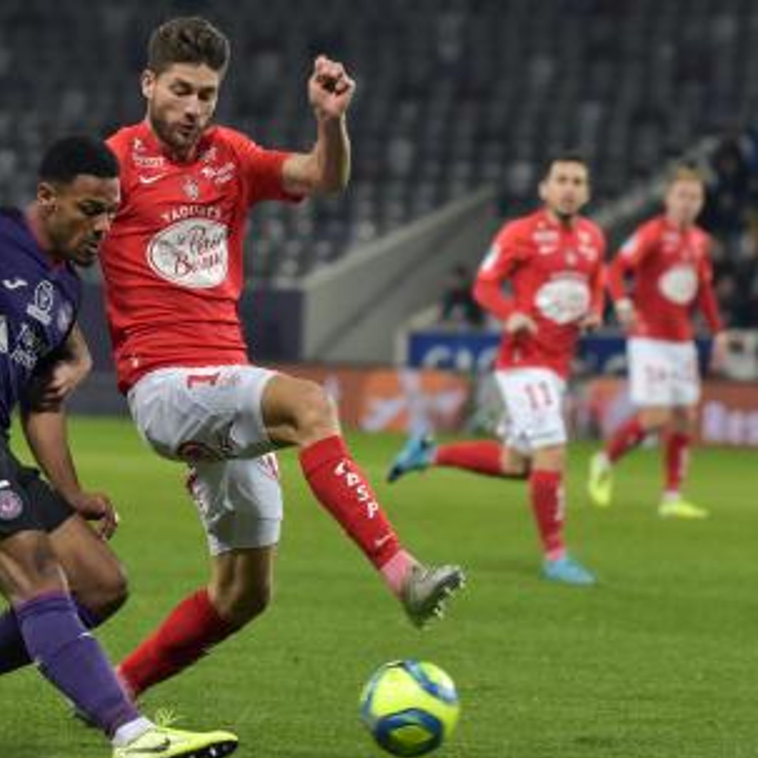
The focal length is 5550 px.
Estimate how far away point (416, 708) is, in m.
15.070
